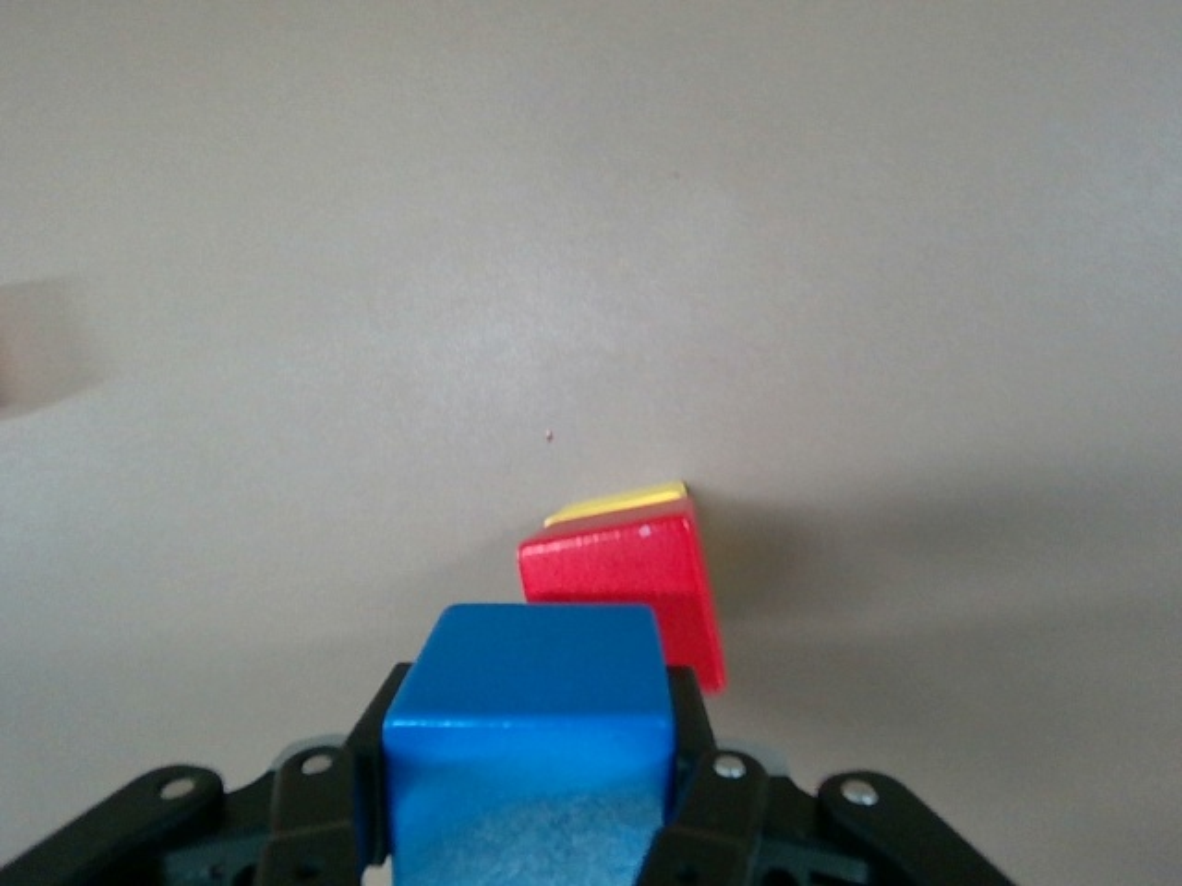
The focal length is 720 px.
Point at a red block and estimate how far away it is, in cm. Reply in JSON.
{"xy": [638, 554], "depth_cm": 20.9}
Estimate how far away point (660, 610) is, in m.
0.21
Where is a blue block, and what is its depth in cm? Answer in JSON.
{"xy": [527, 733], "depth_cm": 12.5}
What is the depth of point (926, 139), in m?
0.27
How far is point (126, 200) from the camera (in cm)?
31.5
